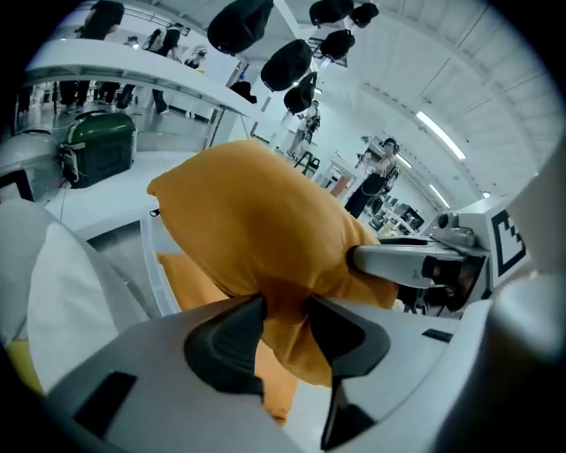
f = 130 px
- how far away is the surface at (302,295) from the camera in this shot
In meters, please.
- 0.093 m.
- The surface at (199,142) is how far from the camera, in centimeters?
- 86.5 cm.
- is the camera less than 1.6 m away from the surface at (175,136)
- Yep.
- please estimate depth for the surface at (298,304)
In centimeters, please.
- 9.4 cm.
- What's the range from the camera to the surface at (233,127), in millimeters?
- 853 mm.
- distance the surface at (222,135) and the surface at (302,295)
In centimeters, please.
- 123.5 cm.
